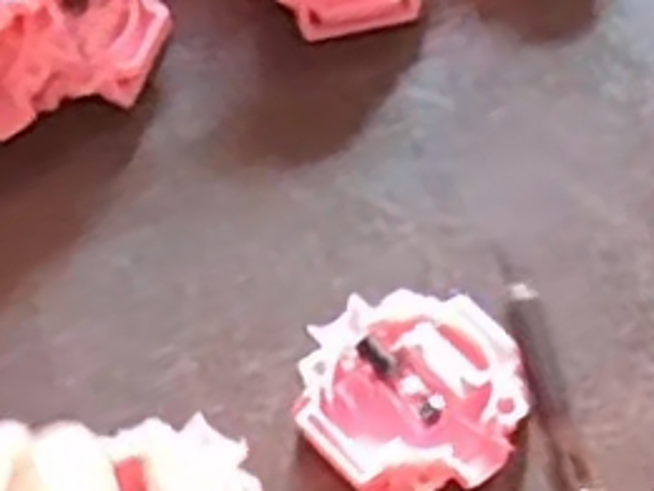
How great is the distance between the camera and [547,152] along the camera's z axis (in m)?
0.406

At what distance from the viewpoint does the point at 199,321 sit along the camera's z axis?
0.382 m

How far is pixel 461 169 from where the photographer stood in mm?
404

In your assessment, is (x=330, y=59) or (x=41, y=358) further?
(x=330, y=59)

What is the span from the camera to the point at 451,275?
37.8 cm

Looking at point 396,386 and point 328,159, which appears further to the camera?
point 328,159

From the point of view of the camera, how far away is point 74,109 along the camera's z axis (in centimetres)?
42.9

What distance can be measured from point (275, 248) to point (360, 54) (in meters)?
0.074

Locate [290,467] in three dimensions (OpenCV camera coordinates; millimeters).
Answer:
(-9, 53, 351)

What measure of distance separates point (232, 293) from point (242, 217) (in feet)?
0.084

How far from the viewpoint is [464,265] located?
1.249ft

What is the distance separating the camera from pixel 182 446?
336mm

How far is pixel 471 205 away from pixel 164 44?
10.6cm

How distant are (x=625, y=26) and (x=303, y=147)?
104 millimetres

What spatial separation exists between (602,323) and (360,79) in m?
0.108

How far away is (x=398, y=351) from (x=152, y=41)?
0.429 feet

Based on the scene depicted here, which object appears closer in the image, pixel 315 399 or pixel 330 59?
pixel 315 399

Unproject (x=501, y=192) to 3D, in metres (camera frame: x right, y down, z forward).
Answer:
(0.048, -0.014, 0.398)

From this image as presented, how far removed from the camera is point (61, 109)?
0.427 meters

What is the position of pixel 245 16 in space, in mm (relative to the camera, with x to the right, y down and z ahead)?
(-24, -68, 445)

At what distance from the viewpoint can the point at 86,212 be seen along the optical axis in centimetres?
41.0
